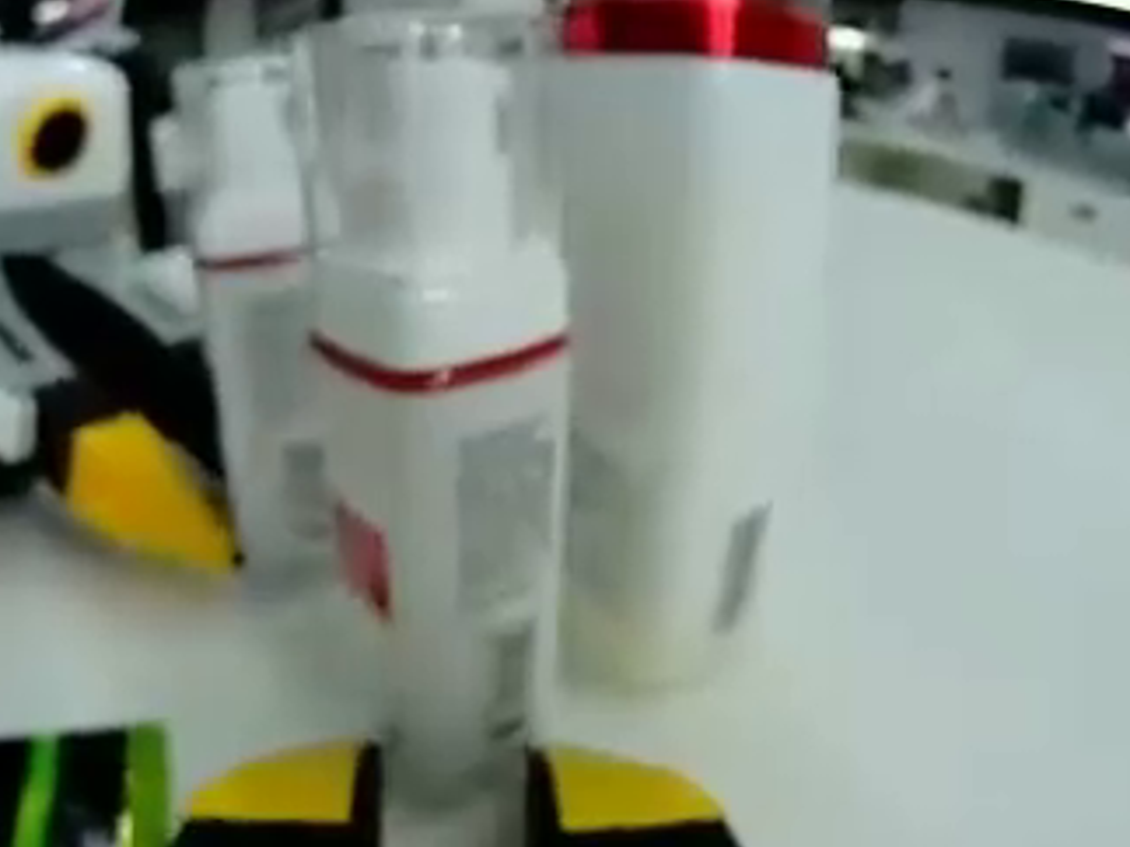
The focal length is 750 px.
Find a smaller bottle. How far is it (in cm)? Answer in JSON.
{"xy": [439, 250], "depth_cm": 8.6}
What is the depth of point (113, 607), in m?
0.171
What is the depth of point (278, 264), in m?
0.142
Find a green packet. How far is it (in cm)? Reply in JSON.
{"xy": [1, 838], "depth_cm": 10.3}
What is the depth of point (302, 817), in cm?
8.4
